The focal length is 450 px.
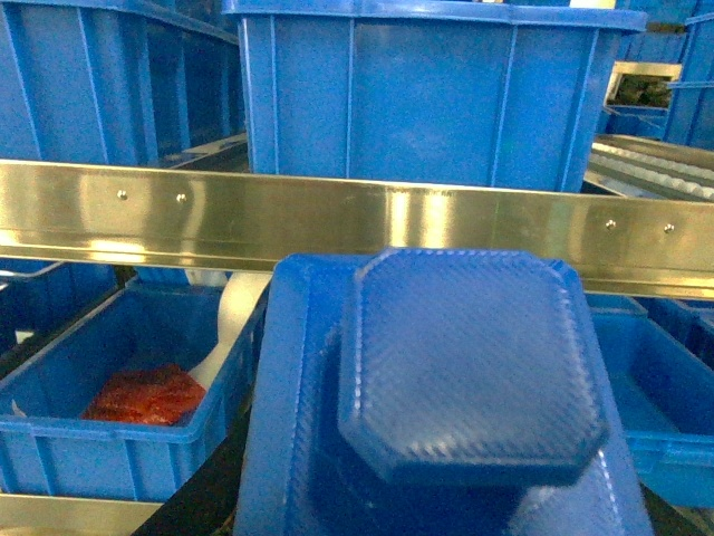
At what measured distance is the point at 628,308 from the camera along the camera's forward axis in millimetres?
1108

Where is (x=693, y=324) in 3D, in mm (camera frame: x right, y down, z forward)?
(809, 112, 1112)

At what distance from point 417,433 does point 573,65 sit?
41.1cm

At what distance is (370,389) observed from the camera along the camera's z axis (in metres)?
0.063

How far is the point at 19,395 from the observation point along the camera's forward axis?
74.2 cm

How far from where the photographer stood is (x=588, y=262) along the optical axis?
439 mm

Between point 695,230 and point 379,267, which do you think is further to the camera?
point 695,230

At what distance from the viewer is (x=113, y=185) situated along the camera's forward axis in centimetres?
38.9

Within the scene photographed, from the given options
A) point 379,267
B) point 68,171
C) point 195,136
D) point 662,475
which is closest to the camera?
point 379,267

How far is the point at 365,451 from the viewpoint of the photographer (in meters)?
0.061

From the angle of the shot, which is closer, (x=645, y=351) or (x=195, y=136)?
(x=195, y=136)

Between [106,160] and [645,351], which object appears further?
[645,351]

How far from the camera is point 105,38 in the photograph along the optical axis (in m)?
0.389

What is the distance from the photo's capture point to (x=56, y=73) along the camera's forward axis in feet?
1.289

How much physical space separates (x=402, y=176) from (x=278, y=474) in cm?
37.8

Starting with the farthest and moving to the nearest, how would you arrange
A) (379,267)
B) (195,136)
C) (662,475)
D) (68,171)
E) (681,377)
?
(681,377) > (662,475) > (195,136) > (68,171) > (379,267)

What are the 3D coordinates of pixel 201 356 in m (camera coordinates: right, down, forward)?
(-0.413, 0.193, 1.117)

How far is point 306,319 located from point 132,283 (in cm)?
114.7

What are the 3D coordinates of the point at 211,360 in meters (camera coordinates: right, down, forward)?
(-0.366, 0.190, 1.054)

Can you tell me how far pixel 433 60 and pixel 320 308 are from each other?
1.182 ft

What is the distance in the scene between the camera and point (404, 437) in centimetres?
6.1

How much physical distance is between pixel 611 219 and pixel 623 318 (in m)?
0.795

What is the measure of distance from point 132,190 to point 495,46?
1.089ft
